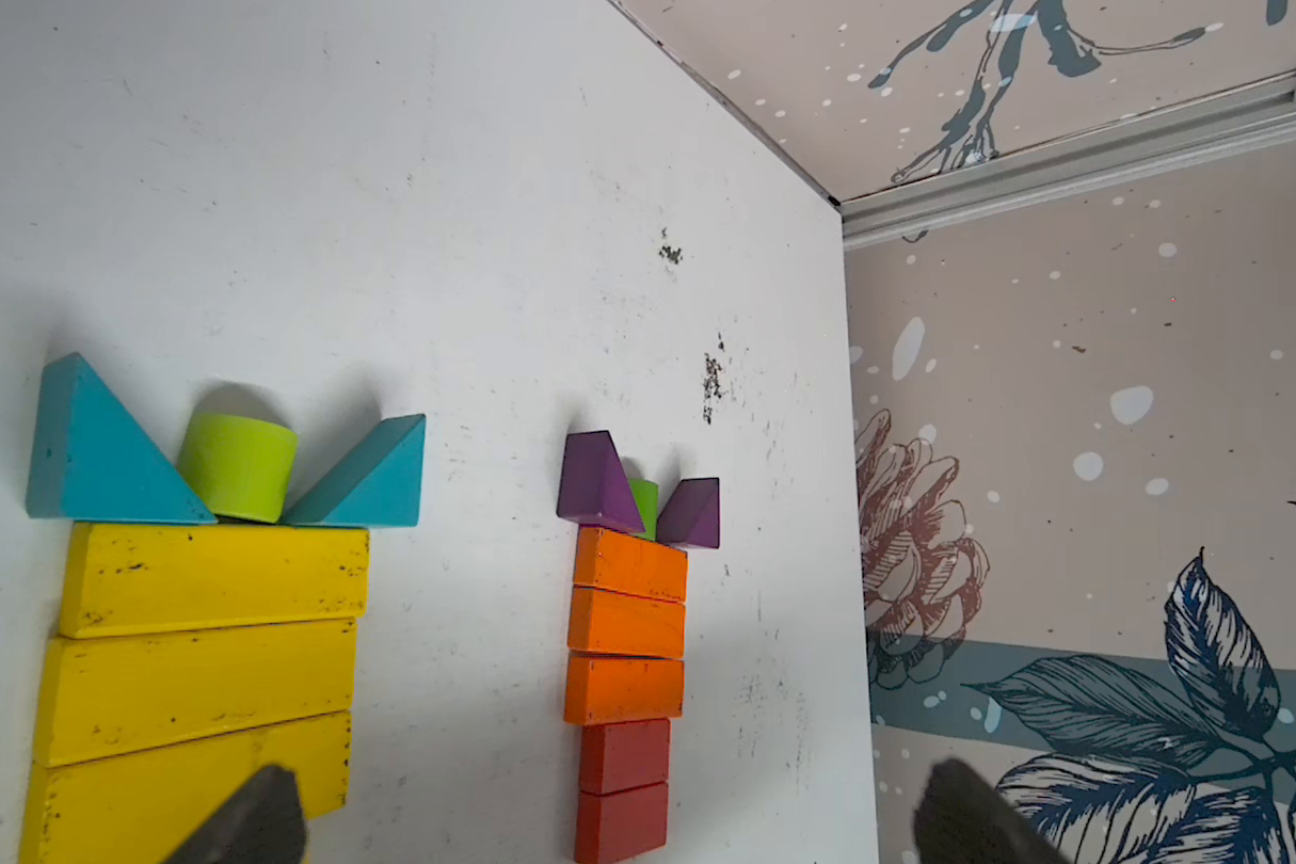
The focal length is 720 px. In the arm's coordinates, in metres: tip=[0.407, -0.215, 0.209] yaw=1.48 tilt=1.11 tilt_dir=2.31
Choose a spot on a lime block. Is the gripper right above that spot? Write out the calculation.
Lime block: at (241, 466)
Where the gripper would land: (93, 686)
Offset right in the image ≈ 0.031 m
Offset up in the image ≈ 0.060 m
Image right, in the arm's axes = (cos(yaw), sin(yaw)) = (cos(1.48), sin(1.48)) = (0.091, 0.996)
Image up, in the arm's axes = (-sin(yaw), cos(yaw)) = (-0.996, 0.091)
Move = offset right × image right + offset up × image up = 0.031 × (0.091, 0.996) + 0.060 × (-0.996, 0.091) = (-0.057, 0.036) m
Target = tip + move = (0.407, -0.215) + (-0.057, 0.036) = (0.350, -0.179) m
Distance to move = √((-0.057)² + 0.036²) = 0.067 m
Lined up (within 0.02 m)? 0.067 ≥ 0.02, so no
